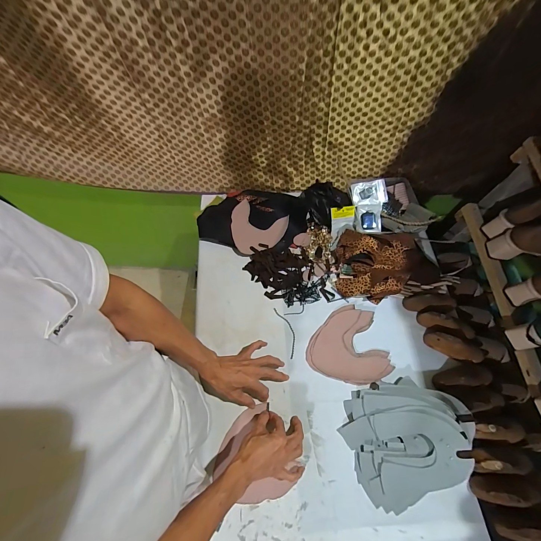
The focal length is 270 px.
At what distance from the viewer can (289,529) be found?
50.9cm

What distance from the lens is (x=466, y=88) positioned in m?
0.651

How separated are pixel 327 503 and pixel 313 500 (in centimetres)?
2.7

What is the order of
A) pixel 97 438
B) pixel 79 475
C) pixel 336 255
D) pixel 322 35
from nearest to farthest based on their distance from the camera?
pixel 79 475 → pixel 97 438 → pixel 322 35 → pixel 336 255

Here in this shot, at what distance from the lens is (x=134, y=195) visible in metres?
1.037

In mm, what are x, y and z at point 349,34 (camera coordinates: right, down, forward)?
(166, -497, 559)

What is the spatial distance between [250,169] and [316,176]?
231 mm

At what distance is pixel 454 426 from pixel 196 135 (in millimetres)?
950

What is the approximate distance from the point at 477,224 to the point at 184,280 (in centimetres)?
138.0

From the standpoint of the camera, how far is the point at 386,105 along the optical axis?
2.278 feet

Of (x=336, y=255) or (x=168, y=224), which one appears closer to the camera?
(x=336, y=255)

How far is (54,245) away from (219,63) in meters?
0.578

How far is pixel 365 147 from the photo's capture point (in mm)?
814

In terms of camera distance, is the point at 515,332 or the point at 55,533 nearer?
the point at 55,533

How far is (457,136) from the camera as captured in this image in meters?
0.765

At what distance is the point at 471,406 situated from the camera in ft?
1.861

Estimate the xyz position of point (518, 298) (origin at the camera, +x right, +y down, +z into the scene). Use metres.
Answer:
(0.547, 0.061, 0.586)

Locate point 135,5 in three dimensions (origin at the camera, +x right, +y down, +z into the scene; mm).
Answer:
(-263, -515, 515)

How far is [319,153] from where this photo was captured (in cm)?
83.6

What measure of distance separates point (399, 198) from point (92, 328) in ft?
2.770

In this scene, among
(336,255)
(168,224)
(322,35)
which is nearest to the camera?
(322,35)

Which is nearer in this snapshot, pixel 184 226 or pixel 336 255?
pixel 336 255

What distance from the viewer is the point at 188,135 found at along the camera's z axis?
0.786 metres
